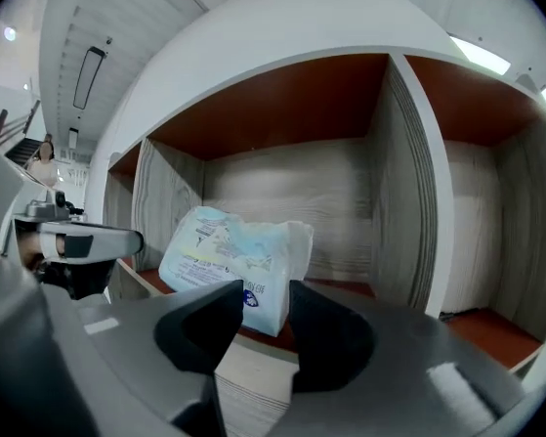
Q1. Distance of the surface at column 240, row 260 from the lens? Roughly is fine.
A1. 11 cm from the camera.

Q2. Distance of the surface at column 210, row 93 from the lens? Roughly is fine.
A2. 11 cm from the camera.

Q3. Distance of the surface at column 357, row 213 from the lens? Roughly is fine.
A3. 19 cm from the camera.

